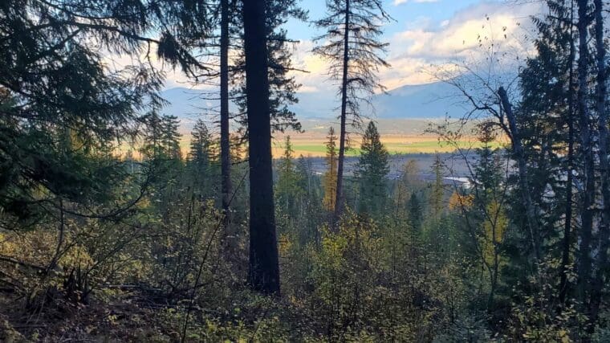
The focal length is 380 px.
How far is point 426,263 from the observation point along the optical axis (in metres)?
9.52

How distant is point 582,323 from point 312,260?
913cm

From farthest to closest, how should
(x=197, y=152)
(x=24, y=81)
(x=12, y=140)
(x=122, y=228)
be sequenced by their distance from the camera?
(x=197, y=152) → (x=122, y=228) → (x=24, y=81) → (x=12, y=140)

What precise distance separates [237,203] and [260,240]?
16.7ft

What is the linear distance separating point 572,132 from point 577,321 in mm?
5608

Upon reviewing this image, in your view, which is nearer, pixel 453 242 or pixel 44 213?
pixel 44 213

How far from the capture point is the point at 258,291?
5.94 meters

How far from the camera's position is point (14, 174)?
9.60 ft

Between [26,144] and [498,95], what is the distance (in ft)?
19.1

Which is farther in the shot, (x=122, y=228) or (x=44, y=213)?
(x=122, y=228)

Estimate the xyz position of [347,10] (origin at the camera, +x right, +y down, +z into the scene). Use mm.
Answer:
(1503, -5753, 13586)

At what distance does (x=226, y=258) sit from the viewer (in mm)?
7820

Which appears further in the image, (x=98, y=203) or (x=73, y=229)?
(x=73, y=229)

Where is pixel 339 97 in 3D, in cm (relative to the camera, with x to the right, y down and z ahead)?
(133, -289, 1490)

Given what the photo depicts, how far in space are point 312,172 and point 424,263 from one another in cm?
5741

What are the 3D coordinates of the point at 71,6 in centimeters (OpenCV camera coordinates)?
(-242, -171, 395)

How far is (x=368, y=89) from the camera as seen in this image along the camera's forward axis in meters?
14.5

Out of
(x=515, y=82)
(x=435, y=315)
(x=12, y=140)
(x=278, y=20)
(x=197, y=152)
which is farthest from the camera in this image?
(x=197, y=152)

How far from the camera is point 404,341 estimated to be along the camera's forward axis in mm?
5492

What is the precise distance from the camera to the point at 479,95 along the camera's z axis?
5848 millimetres

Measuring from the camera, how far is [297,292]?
353 inches

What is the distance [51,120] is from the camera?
154 inches

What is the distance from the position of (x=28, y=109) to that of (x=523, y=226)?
11594mm
